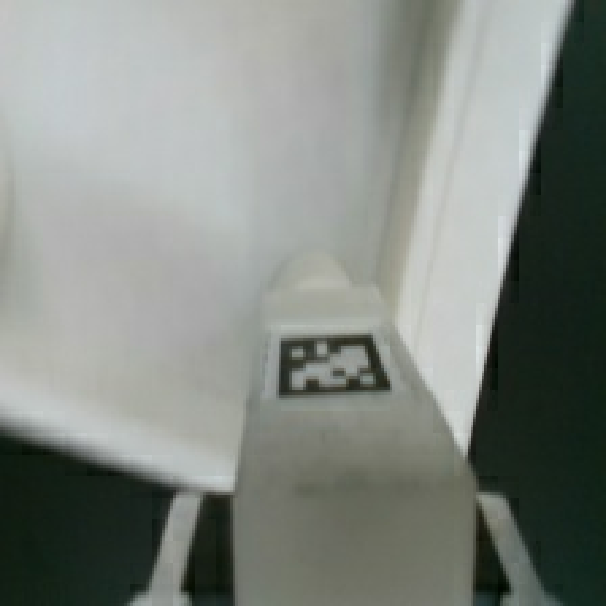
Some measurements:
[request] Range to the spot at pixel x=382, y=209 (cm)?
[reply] 15 cm
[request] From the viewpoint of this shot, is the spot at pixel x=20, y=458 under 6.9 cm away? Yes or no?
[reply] no
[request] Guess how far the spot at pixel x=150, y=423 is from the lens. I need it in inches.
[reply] 5 in
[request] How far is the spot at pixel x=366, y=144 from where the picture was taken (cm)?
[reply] 14 cm
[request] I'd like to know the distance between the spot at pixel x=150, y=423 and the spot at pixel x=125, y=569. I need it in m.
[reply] 0.05 m
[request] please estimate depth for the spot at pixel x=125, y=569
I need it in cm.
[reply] 16 cm
